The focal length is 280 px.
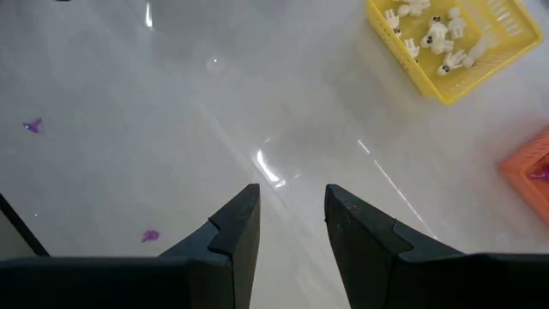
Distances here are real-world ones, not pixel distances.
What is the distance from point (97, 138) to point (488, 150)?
0.512 m

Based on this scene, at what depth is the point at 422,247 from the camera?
6.3 centimetres

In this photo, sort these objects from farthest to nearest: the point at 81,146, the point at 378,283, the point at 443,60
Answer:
the point at 81,146 → the point at 443,60 → the point at 378,283

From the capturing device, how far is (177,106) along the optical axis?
0.374m

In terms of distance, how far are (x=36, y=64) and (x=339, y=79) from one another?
0.424 m

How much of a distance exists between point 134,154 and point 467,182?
0.435m

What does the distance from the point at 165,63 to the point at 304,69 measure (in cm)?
18.5

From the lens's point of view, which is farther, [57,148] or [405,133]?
[57,148]

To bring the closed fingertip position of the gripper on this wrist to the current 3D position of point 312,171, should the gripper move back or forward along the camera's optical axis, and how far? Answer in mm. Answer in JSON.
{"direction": "forward", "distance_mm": 250}

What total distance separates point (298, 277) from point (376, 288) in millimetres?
327

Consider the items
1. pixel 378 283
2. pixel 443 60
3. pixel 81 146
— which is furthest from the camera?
pixel 81 146

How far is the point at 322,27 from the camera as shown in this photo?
34.8cm

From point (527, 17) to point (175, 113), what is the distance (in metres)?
0.402

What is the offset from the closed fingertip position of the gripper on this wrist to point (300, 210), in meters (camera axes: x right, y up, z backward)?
(0.025, -0.055, -0.255)

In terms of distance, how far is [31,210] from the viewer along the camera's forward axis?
40.9 centimetres

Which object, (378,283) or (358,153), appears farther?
(358,153)

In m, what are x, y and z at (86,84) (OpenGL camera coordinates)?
(-0.262, 0.097, -0.387)

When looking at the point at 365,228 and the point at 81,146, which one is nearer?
the point at 365,228

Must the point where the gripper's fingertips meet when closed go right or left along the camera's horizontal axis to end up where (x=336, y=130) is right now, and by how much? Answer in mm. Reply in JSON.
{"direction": "right", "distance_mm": 69}

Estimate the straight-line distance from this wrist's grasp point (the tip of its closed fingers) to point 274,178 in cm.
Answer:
25.7

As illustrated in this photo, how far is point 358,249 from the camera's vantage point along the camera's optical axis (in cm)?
7.9

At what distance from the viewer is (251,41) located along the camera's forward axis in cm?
35.8

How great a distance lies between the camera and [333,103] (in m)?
0.352

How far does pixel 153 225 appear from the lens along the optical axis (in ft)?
1.273

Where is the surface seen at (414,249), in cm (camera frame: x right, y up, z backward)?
(3.2, -2.1, -6.2)

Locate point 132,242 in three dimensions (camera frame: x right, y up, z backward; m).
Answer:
(-0.200, -0.125, -0.393)

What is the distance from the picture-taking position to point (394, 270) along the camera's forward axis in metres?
0.062
